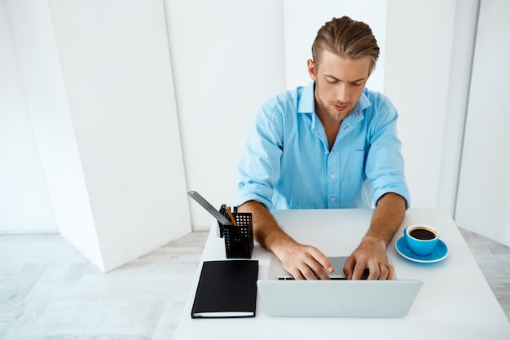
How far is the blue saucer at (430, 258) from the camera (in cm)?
121.5
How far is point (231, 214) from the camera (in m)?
1.225
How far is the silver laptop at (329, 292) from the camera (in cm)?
96.6
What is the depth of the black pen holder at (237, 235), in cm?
123.0
